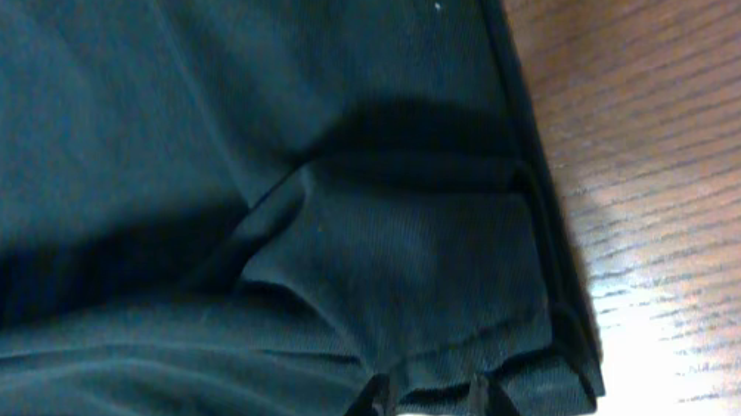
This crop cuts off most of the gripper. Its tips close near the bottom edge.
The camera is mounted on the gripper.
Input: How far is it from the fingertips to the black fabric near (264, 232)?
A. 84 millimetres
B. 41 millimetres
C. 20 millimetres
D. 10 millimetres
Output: A
